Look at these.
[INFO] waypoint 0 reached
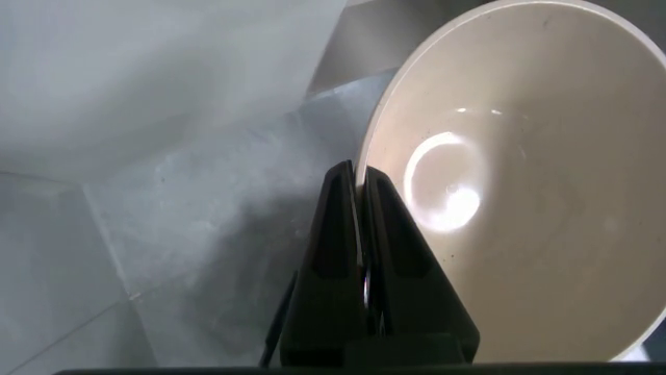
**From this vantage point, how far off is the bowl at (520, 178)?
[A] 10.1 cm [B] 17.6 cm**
[B]

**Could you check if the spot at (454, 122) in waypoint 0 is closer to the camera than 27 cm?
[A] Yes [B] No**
[A]

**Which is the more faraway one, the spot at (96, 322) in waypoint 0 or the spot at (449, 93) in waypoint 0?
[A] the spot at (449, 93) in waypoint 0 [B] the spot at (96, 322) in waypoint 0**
[B]

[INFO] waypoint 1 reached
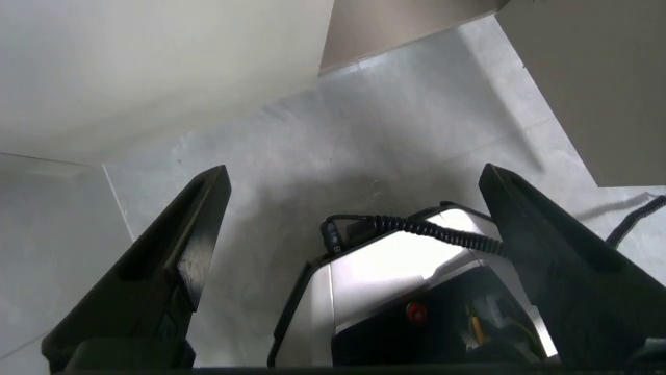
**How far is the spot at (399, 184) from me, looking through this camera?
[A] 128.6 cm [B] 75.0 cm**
[B]

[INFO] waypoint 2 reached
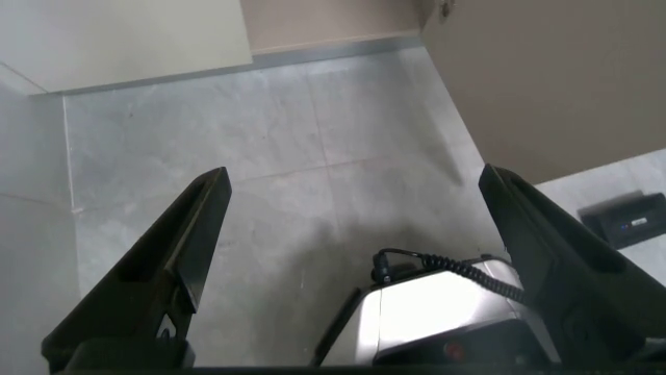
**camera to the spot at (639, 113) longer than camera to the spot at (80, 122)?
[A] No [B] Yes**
[A]

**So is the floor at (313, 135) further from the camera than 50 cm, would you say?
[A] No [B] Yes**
[B]

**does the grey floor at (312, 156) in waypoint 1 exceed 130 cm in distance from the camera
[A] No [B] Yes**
[A]

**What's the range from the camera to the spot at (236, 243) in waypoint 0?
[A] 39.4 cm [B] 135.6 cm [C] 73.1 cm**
[C]

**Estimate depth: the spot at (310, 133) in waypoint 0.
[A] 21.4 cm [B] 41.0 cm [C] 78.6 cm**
[C]

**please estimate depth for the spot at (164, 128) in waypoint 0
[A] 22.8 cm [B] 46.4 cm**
[B]

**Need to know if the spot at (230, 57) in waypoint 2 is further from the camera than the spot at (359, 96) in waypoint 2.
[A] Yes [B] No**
[B]

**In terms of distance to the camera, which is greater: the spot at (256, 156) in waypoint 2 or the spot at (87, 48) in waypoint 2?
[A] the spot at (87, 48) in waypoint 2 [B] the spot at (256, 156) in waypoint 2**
[B]

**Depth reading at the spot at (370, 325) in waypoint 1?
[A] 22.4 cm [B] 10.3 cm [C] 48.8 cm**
[C]

